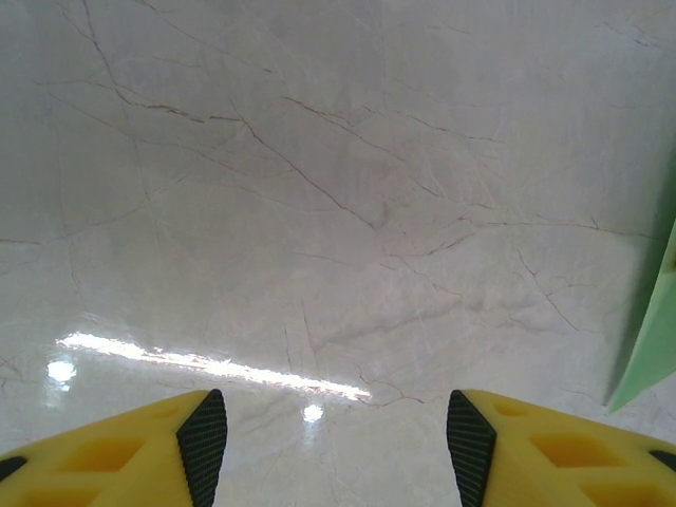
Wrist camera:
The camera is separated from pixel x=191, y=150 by 0.129 metres.
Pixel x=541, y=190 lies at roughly 0.177 metres from the camera.
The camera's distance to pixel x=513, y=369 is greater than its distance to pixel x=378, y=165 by 0.046 metres.
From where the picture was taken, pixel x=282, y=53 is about 0.131 metres away.
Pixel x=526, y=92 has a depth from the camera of 0.163 metres.
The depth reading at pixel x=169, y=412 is 0.079 metres.
